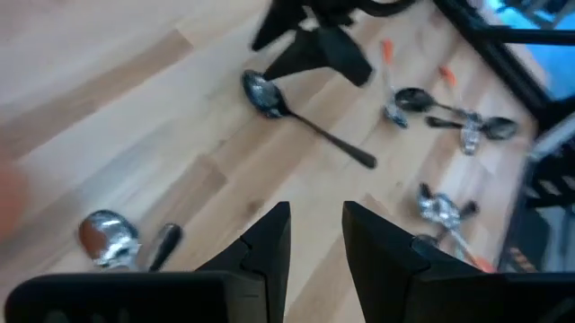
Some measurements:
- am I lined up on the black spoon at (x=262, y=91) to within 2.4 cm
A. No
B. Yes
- A
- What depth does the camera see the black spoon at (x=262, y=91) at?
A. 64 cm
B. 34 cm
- B
